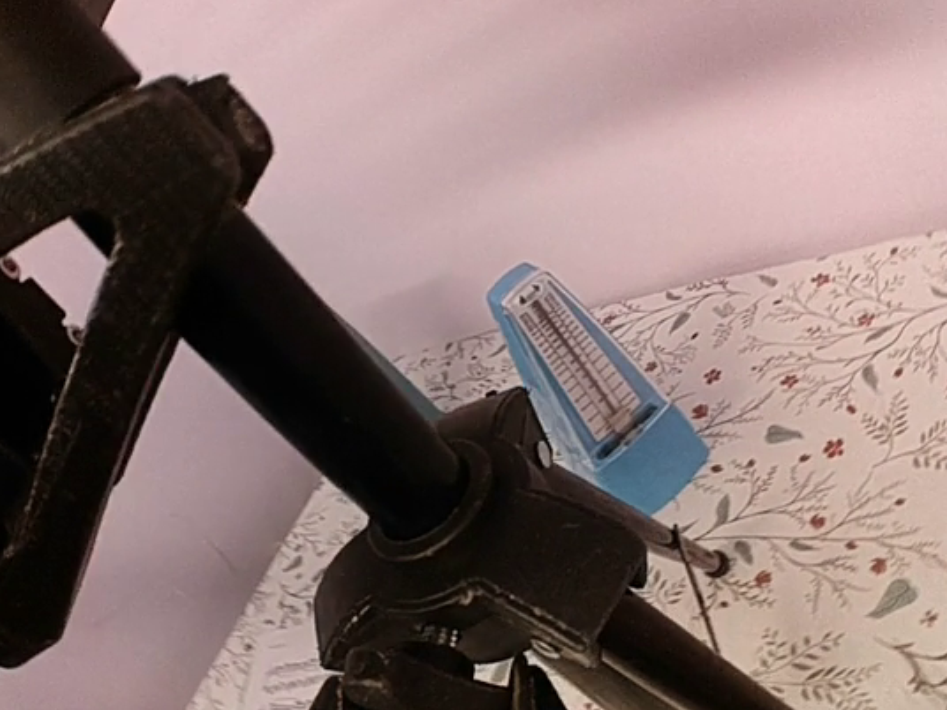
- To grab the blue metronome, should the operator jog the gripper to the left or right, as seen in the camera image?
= right
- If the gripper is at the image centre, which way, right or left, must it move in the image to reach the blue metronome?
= right
